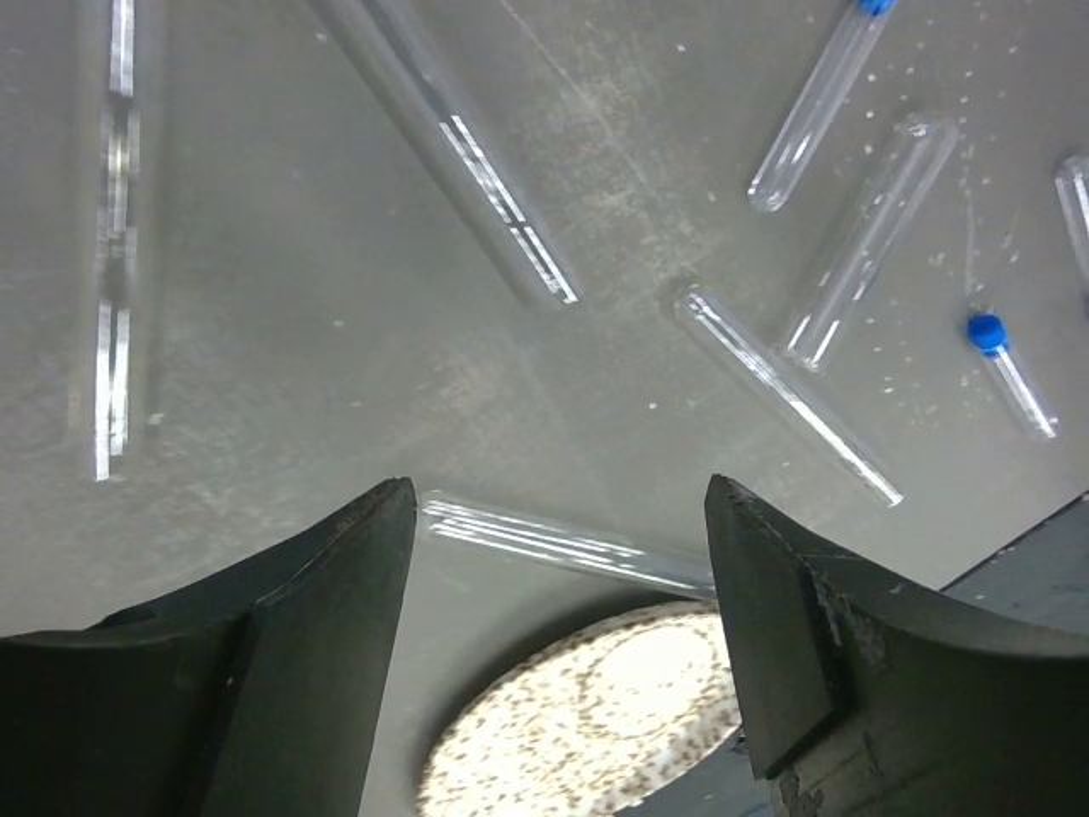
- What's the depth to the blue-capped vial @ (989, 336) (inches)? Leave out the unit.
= 11
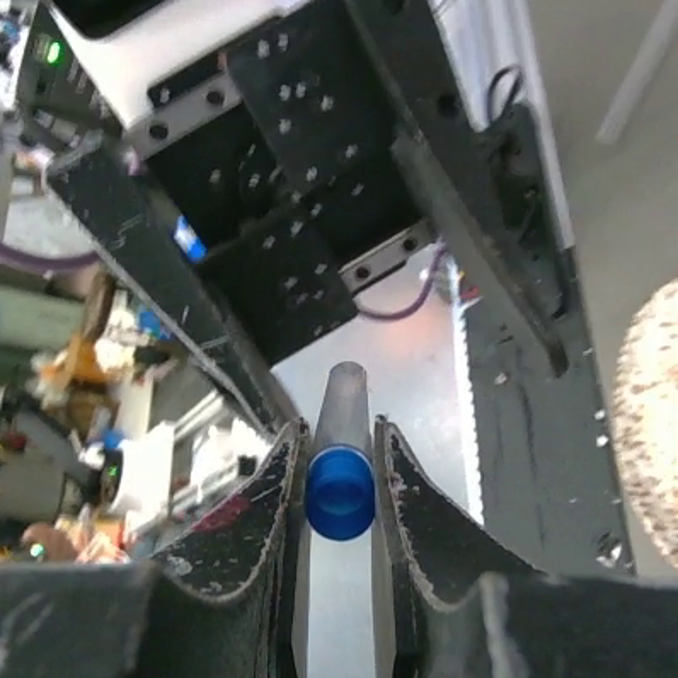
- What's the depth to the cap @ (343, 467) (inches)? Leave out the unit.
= 4
